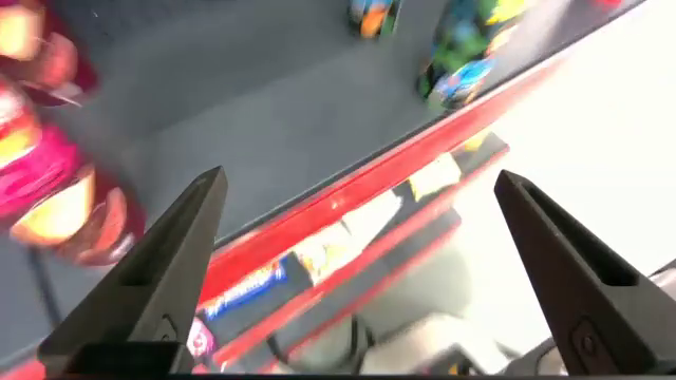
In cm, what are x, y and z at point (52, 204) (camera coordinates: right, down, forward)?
(-16.8, 0.4, 19.9)

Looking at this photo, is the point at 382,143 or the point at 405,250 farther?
the point at 405,250

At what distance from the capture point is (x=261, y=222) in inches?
11.86

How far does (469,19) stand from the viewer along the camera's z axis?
0.988ft

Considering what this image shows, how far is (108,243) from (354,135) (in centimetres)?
23.4

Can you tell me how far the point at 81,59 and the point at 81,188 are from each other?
208mm

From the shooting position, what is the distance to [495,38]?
0.301 meters

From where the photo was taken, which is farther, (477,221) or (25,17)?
(477,221)

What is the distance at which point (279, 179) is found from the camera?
1.063 feet

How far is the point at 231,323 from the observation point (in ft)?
2.080

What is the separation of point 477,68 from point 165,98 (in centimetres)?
32.2

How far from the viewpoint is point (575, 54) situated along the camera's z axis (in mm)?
458

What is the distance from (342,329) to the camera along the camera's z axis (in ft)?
3.609

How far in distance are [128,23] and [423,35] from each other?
354mm

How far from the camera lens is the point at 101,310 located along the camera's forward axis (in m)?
0.072

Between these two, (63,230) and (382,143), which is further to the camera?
(382,143)

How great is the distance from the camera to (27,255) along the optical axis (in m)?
0.279

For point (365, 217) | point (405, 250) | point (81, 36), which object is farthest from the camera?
point (405, 250)

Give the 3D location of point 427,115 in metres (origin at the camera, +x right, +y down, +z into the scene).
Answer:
(0.095, -0.088, 0.372)

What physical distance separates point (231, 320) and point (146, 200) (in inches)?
15.77

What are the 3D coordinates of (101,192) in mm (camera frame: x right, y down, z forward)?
(-158, -3, 228)

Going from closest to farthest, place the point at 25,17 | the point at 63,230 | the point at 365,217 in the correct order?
the point at 63,230, the point at 25,17, the point at 365,217

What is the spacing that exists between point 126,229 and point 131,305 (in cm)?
22.4
